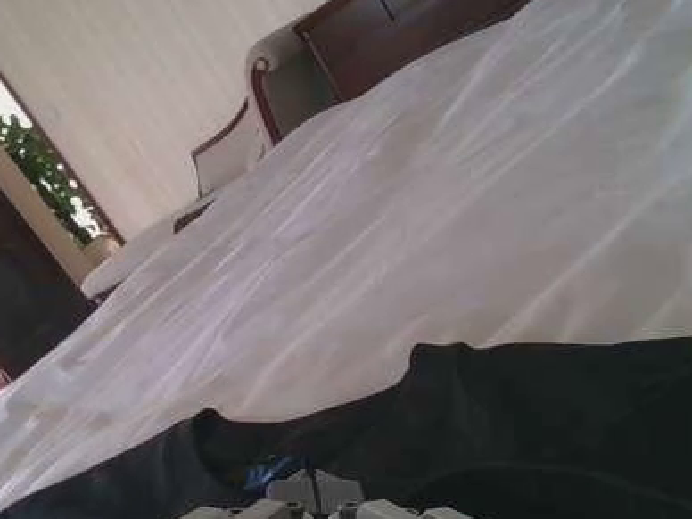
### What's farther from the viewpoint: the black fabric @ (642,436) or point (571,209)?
Point (571,209).

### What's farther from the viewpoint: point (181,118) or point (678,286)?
Point (181,118).

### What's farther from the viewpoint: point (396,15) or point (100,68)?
Point (100,68).

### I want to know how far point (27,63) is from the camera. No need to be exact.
14ft.

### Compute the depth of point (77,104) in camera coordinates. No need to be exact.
14ft.

